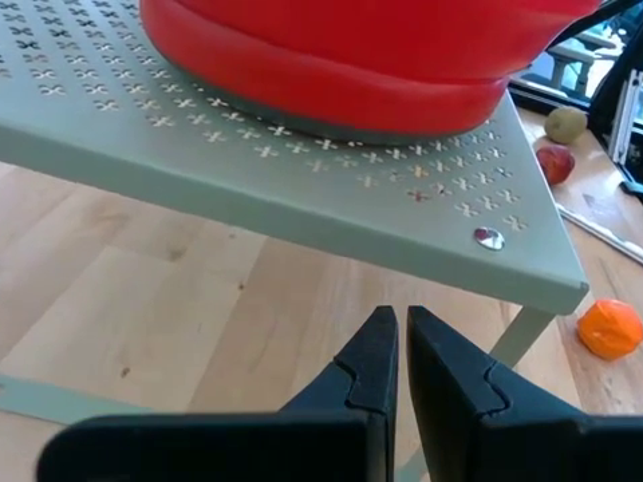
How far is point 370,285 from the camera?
1.049 ft

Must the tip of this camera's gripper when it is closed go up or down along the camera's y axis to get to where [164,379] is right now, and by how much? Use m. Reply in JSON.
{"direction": "down", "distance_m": 0.053}

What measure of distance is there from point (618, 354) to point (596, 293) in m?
0.080

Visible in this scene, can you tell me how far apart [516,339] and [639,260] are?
38.9 cm

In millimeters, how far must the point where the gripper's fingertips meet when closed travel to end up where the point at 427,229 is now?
29

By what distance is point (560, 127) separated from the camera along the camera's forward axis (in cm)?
61.5

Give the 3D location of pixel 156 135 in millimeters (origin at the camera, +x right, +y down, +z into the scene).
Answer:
(-47, -30, 128)

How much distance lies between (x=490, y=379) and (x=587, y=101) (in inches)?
34.06

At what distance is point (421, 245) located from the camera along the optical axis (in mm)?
117

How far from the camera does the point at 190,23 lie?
0.408 ft

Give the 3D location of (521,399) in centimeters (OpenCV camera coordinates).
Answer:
(2.9, 2.3, 5.9)

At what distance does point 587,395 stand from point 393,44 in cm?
28.1

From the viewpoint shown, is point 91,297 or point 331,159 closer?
point 331,159

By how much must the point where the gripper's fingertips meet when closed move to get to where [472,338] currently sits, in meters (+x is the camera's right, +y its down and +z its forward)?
(0.088, 0.049, 0.191)

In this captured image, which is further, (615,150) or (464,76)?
(615,150)

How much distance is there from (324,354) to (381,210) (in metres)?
0.164

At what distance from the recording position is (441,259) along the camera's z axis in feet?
0.385

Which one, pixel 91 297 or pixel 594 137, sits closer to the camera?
pixel 91 297

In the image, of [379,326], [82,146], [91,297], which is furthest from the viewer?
[91,297]

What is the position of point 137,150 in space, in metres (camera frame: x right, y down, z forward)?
(-0.049, -0.024, 0.121)

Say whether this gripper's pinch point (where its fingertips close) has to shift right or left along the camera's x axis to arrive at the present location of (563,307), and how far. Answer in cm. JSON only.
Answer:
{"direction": "right", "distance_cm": 5.0}

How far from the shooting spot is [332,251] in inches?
4.77

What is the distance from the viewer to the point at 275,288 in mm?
299

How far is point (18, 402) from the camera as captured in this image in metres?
0.215

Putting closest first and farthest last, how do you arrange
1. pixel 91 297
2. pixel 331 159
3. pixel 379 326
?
pixel 379 326
pixel 331 159
pixel 91 297

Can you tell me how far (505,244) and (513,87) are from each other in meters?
0.719

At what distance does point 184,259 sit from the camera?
0.304m
